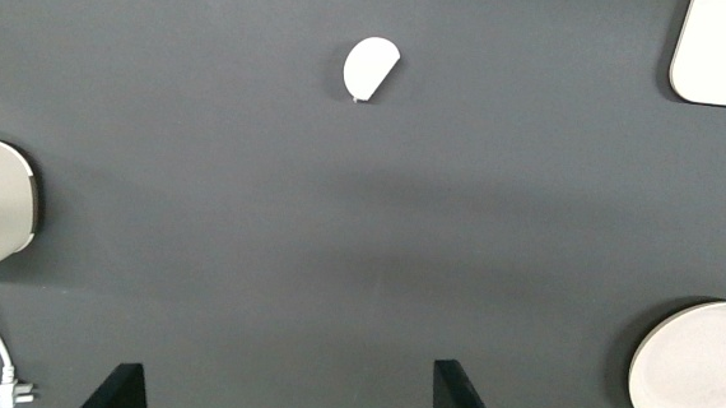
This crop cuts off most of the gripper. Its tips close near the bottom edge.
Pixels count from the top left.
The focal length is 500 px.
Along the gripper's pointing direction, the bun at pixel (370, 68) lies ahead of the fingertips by 34 cm.
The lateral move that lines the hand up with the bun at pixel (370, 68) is 6 cm to the right.
